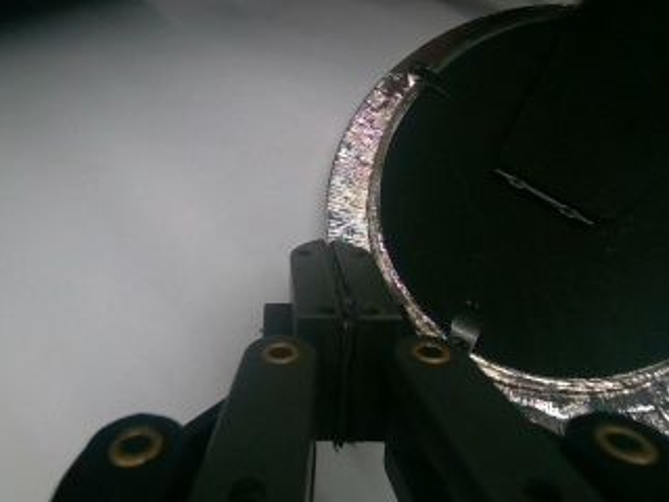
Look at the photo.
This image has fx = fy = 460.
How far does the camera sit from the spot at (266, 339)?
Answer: 7.1 centimeters
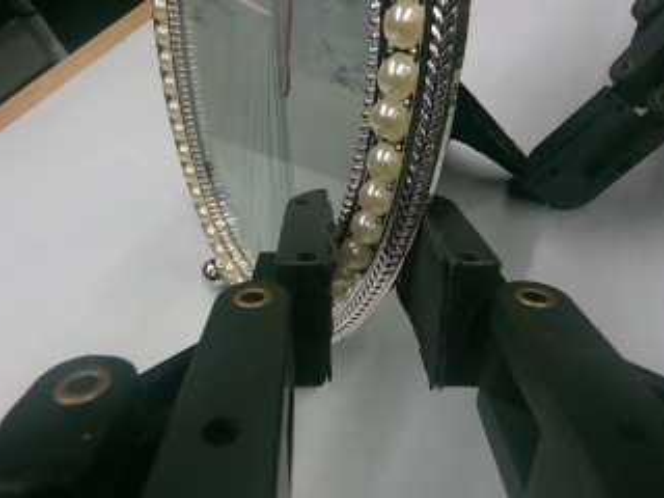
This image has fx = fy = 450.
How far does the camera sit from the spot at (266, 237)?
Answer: 16.8 centimeters
